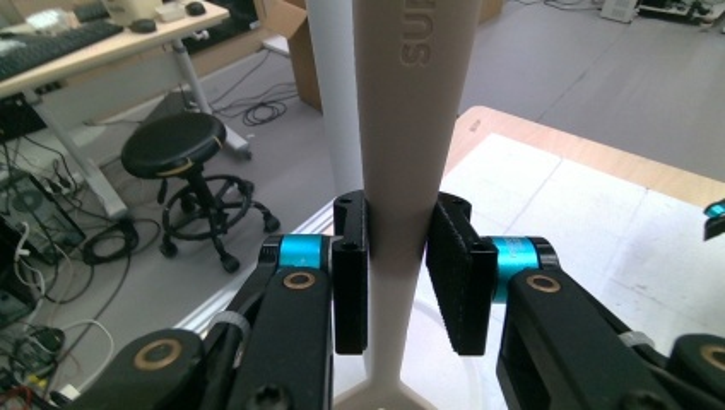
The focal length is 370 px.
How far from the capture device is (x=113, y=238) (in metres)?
1.44

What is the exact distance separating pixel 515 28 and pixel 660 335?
2709 mm

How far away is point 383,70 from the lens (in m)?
0.07

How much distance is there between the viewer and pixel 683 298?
1.390 ft

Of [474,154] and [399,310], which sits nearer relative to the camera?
[399,310]

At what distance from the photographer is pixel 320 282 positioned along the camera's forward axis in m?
0.07

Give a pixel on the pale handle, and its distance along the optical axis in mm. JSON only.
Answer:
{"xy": [402, 128], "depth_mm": 76}

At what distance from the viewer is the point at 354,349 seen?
8.3 centimetres

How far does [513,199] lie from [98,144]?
216.9 centimetres

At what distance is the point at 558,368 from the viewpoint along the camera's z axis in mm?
51

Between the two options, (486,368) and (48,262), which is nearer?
(486,368)

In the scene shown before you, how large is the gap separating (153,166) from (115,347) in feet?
1.91

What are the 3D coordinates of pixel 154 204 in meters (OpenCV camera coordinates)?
(-0.880, 0.001, 1.571)

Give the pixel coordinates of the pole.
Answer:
[332,94]

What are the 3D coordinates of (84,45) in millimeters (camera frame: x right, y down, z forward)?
(-906, -520, 1201)

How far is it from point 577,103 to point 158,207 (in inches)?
80.34

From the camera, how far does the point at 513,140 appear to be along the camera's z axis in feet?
2.15

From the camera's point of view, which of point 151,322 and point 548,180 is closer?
point 548,180

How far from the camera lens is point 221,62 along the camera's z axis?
97.72 inches
